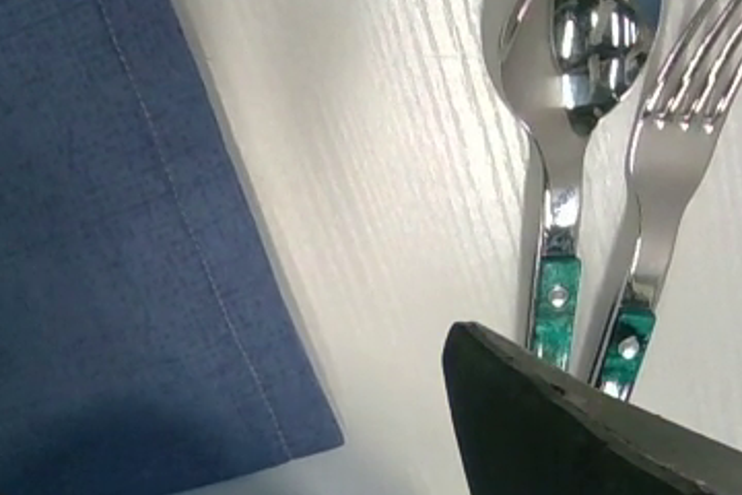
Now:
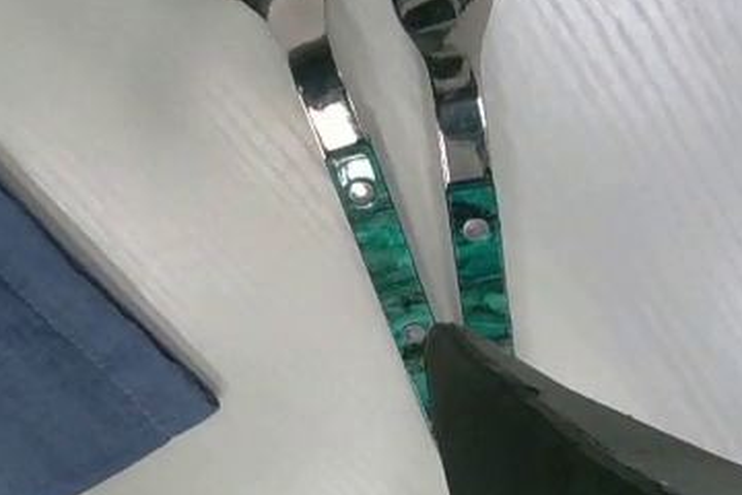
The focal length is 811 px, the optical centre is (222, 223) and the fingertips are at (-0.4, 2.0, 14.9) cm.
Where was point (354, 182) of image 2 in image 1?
[555, 286]
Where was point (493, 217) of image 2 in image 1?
[645, 341]
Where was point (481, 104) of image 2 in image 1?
[669, 253]
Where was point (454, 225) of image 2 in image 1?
[613, 340]
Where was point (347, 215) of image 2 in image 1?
[535, 310]
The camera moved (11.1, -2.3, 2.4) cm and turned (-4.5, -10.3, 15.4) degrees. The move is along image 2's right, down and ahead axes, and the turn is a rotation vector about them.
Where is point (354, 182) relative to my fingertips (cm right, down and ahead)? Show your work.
Match in image 1: (555, 286)
Lens distortion: small
Corrected for the turn = (555, 286) rotated by (4.5, 10.3, -15.4) degrees = (737, 105)
Parallax in x = 737 - 354 = 383 px
Pixels from centre = 737 - 222 = 515 px
Depth = (focal length · move right - pixels from centre · move ahead) / parallax = (811 · 11.1 - 515 · 2.4) / 383 = (9002.1 - 1236) / 383 = 7766.1 / 383 = 20.3 cm
Right of the camera = (x - centre x) · depth / focal length = (354 - 222) · 20.3 / 811 = 3.3 cm
Down from the camera = (y - centre y) · depth / focal length = (182 - 223) · 20.3 / 811 = -1.0 cm
Offset = (right, down, depth) - fingertips = (3.3, -1.0, 20.3) - (-0.4, 2.0, 14.9) = (3.7, -3.0, 5.4) cm
Is that point where the fingertips would close? no
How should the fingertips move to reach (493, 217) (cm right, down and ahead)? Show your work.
Match in image 1: (645, 341)
Lens distortion: small
Corrected for the turn = (645, 341) rotated by (4.5, 10.3, -15.4) degrees = (859, 136)
Parallax in x = 859 - 493 = 366 px
Pixels from centre = 859 - 222 = 637 px
Depth = (focal length · move right - pixels from centre · move ahead) / parallax = (811 · 11.1 - 637 · 2.4) / 366 = (9002.1 - 1528.8) / 366 = 7473.3 / 366 = 20.4 cm
Right of the camera = (x - centre x) · depth / focal length = (493 - 222) · 20.4 / 811 = 6.8 cm
Down from the camera = (y - centre y) · depth / focal length = (217 - 223) · 20.4 / 811 = -0.2 cm
Offset = (right, down, depth) - fingertips = (6.8, -0.2, 20.4) - (-0.4, 2.0, 14.9) = (7.2, -2.2, 5.5) cm
Is that point where the fingertips would close? no
